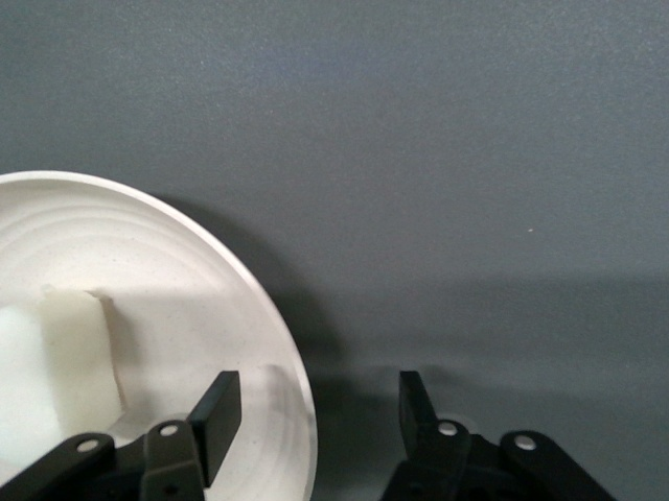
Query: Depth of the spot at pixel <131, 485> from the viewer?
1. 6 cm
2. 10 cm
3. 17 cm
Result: 2
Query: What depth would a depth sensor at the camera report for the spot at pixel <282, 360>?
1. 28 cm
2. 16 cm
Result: 2
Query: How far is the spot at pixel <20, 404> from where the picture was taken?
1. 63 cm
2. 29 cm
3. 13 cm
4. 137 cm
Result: 3
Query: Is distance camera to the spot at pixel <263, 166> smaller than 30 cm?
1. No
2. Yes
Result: 2
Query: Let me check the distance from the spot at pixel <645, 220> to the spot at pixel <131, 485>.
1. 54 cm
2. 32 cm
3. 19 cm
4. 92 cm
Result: 3
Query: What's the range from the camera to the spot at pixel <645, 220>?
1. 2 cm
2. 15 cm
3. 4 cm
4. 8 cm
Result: 2
